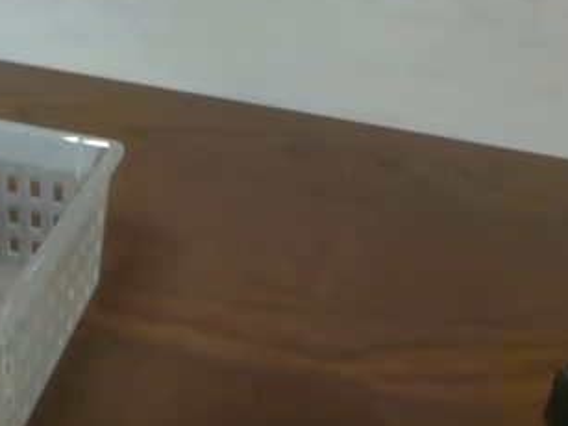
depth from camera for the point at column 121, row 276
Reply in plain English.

The point at column 121, row 276 sits 36.5 cm from the camera.

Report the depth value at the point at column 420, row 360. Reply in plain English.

The point at column 420, row 360 is at a depth of 35.1 cm.

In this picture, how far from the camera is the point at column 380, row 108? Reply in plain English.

The range from the camera to the point at column 380, row 108 is 60.9 cm.

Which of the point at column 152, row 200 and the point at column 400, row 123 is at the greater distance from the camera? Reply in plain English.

Between the point at column 152, row 200 and the point at column 400, row 123, the object deeper in the scene is the point at column 400, row 123.

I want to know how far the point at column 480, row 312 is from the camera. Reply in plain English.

The estimated depth of the point at column 480, row 312 from the camera is 39.8 cm.

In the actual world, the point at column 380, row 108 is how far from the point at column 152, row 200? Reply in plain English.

The distance of the point at column 380, row 108 from the point at column 152, row 200 is about 27.5 cm.

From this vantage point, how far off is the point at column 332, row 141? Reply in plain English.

The z-distance from the camera to the point at column 332, row 141 is 57.0 cm.

